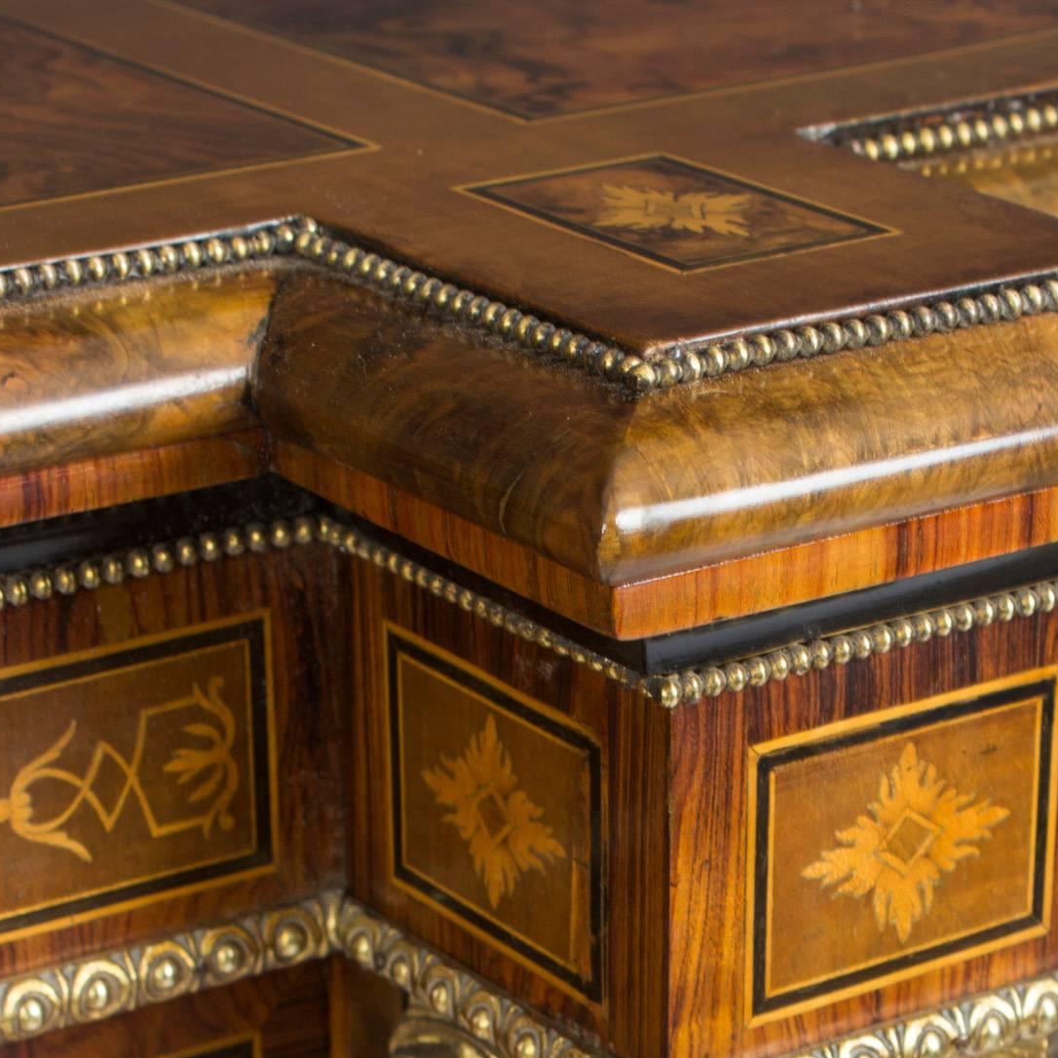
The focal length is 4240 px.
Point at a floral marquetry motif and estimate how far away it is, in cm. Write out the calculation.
Pixel: (676, 210)
Edge pixels: (473, 187), (883, 234)
Span in pixels = √((883 − 473)² + (234 − 187)²) = 413 px
True span ≈ 7.2 cm
Depth = focal length × true span / span in pixels = 4240 × 7.2 / 413 = 73.9 cm
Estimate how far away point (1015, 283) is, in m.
0.700
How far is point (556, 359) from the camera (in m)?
0.678
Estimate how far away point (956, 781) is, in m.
0.730
